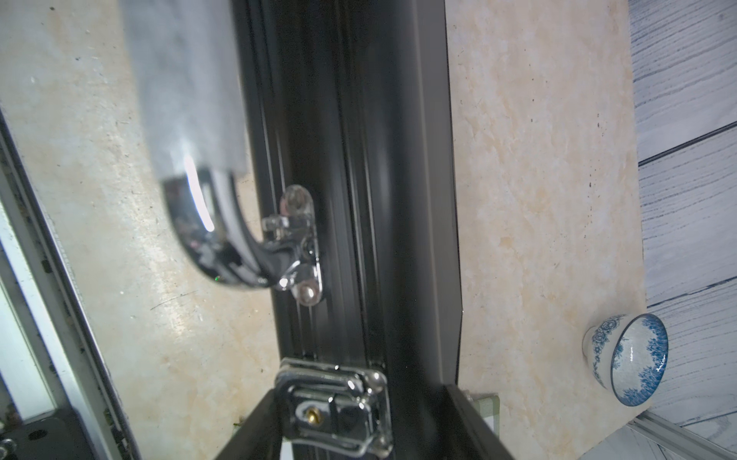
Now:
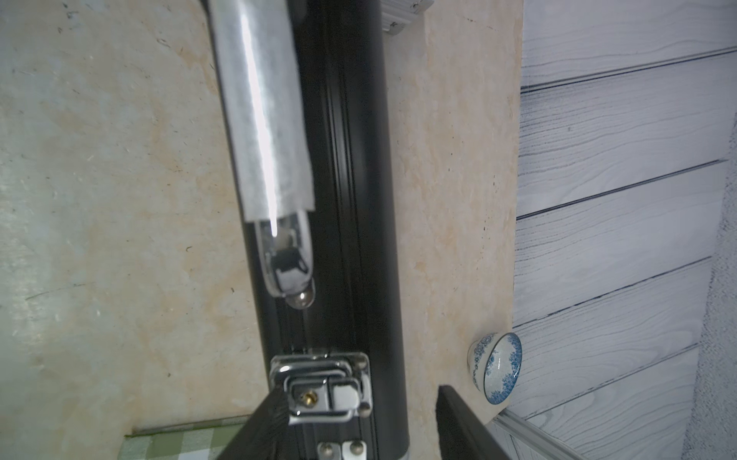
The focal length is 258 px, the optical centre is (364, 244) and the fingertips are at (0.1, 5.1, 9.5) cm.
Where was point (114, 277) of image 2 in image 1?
[208, 286]
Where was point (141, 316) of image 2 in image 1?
[233, 318]
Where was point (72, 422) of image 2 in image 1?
[195, 410]
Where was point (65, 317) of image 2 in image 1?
[178, 323]
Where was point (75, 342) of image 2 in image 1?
[188, 343]
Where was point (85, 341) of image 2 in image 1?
[195, 342]
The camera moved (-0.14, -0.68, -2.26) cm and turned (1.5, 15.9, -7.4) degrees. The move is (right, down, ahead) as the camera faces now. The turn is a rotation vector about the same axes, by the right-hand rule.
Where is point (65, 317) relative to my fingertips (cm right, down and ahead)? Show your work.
In image 1: (178, 323)
Lens distortion: small
With the camera's turn undone = (178, 323) rotated by (-1.5, -15.9, 7.4) degrees = (21, 319)
Shift in x = 21 - 65 = -44 px
Pixels from centre = 21 - 364 = -343 px
Depth = (focal length * move right - pixels from centre * move ahead) / shift = (258 * (-0.14) - (-343) * (-2.26)) / (-44) = (-36.12 - 775.18) / (-44) = -811.3 / (-44) = 18.4 cm
Right of the camera ≈ -21.5 cm
Down from the camera ≈ 4.8 cm
From the fingertips = (right, down, depth) - fingertips = (-21.5, 4.8, 18.4) - (0.1, 5.1, 9.5) = (-21.6, -0.3, 8.9) cm
Between the fingers? no
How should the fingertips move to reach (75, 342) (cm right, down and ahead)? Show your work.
In image 1: (188, 343)
Lens distortion: small
With the camera's turn undone = (188, 343) rotated by (-1.5, -15.9, 7.4) degrees = (34, 346)
Shift in x = 34 - 75 = -41 px
Pixels from centre = 34 - 364 = -330 px
Depth = (focal length * move right - pixels from centre * move ahead) / shift = (258 * (-0.14) - (-330) * (-2.26)) / (-41) = (-36.12 - 745.8) / (-41) = -781.92 / (-41) = 19.1 cm
Right of the camera ≈ -21.5 cm
Down from the camera ≈ 6.7 cm
From the fingertips = (right, down, depth) - fingertips = (-21.5, 6.7, 19.1) - (0.1, 5.1, 9.5) = (-21.6, 1.6, 9.6) cm
Between the fingers? no
